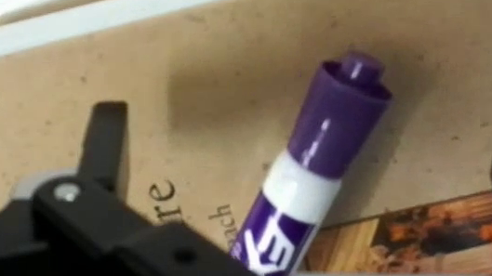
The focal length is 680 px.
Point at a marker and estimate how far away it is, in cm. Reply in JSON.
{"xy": [345, 104], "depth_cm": 15.3}
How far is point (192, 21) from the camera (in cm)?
16.4
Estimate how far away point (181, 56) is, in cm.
16.7
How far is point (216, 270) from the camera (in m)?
0.088
